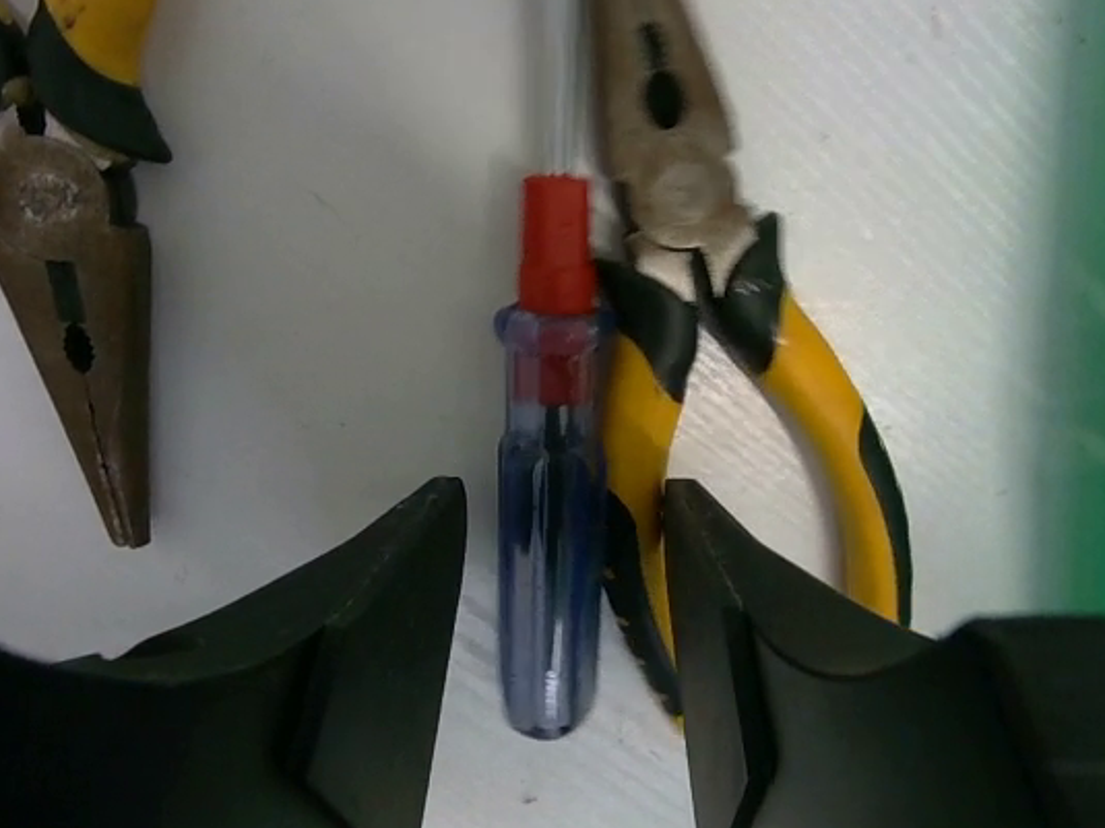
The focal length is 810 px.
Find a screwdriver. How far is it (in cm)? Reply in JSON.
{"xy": [552, 333], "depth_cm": 13.0}
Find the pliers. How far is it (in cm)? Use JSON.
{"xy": [703, 257], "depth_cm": 13.5}
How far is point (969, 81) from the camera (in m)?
0.147
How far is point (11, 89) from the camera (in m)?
0.117
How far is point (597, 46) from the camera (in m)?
0.131
